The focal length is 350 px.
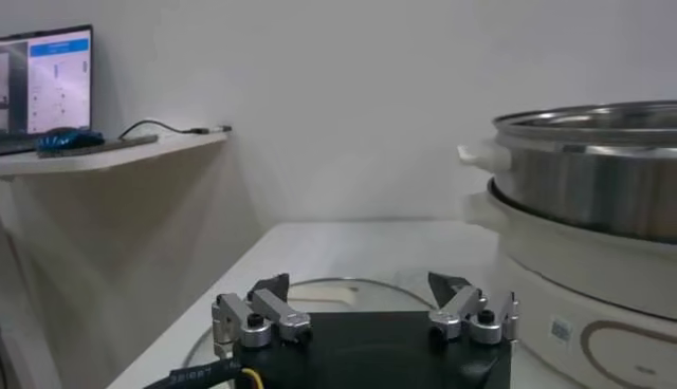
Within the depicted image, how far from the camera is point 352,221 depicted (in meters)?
0.739

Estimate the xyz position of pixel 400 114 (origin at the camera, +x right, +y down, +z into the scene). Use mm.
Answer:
(113, -160, 671)

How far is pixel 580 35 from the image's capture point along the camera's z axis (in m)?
0.580

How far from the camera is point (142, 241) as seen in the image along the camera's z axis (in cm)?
86.0

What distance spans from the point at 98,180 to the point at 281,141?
484 mm

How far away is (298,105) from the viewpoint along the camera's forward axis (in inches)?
27.67

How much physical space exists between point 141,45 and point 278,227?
0.487 metres

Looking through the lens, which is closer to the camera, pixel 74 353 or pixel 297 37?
pixel 297 37

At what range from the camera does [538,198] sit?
0.285 m

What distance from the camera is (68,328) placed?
0.993 metres

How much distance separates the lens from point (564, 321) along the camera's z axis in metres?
0.284

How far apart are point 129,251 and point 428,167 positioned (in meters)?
0.760

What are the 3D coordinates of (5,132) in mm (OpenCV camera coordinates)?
(-778, -151, 797)

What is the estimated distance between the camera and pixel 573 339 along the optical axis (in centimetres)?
27.9

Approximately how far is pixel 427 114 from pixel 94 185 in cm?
80.1

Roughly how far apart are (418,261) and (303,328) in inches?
16.08

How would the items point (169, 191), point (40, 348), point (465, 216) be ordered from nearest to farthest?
point (465, 216) < point (169, 191) < point (40, 348)

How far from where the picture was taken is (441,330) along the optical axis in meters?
0.159

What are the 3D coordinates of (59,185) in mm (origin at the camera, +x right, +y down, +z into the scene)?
(-708, -31, 863)

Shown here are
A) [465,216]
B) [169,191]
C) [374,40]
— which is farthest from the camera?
[169,191]

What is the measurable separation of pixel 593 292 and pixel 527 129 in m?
0.136

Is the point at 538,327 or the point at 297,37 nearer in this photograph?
the point at 538,327
